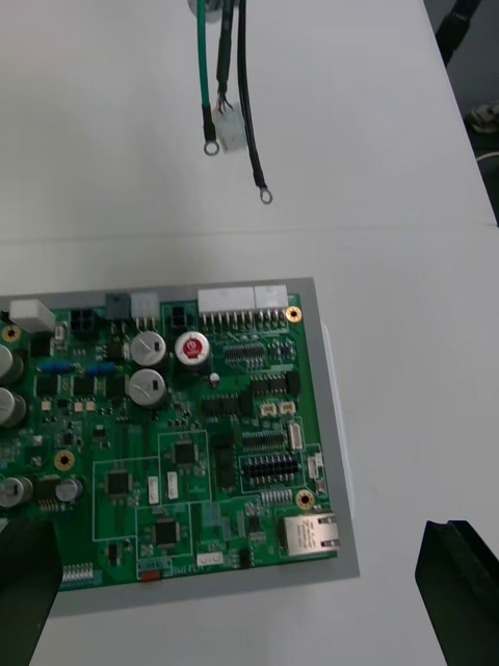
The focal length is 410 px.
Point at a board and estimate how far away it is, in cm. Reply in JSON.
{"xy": [236, 454], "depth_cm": 20.9}
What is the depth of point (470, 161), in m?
0.48
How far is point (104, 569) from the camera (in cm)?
19.1
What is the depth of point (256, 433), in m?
0.21
